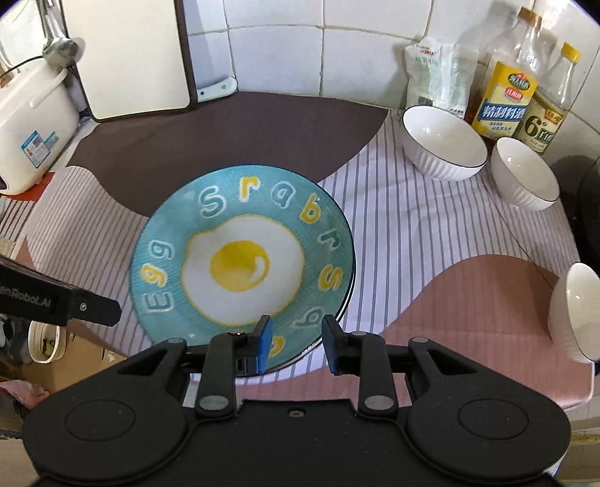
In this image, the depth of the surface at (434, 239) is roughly 27.3 cm.
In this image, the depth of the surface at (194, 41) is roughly 33.2 cm.
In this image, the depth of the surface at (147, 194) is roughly 31.7 cm.
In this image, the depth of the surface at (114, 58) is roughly 30.8 cm.
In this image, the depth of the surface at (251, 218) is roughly 26.3 cm.
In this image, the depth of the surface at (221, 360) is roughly 7.6 cm.
